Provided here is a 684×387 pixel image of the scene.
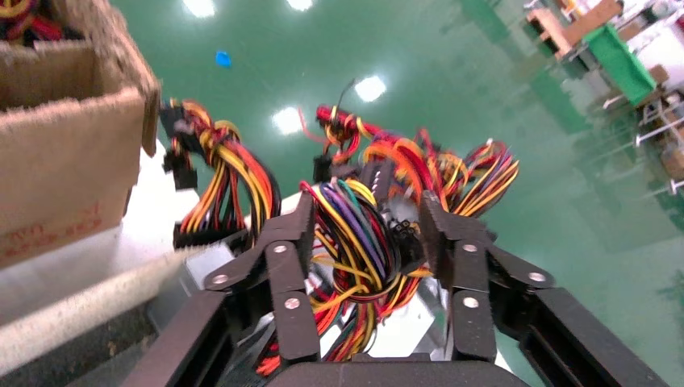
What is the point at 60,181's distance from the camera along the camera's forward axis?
270 millimetres

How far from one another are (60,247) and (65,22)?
0.750ft

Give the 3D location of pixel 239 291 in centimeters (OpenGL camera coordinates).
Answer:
(-3.0, -2.7, -10.2)

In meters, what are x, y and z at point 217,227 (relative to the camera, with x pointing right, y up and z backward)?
(-0.088, -0.021, -0.243)

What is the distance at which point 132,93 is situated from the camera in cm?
25.2

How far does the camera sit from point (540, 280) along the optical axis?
102 mm

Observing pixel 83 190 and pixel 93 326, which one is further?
pixel 83 190

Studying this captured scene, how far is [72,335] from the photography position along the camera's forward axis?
22.7cm

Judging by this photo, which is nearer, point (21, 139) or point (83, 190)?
point (21, 139)

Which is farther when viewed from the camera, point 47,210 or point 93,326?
point 47,210

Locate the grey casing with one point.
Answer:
[395, 322]

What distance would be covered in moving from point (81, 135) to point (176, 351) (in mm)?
233

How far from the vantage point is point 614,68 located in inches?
136.95

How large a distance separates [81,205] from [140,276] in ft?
0.416

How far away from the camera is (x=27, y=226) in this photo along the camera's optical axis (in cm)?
29.7

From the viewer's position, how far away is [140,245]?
0.433m

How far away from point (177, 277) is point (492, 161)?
288 mm

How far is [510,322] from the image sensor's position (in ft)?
0.359
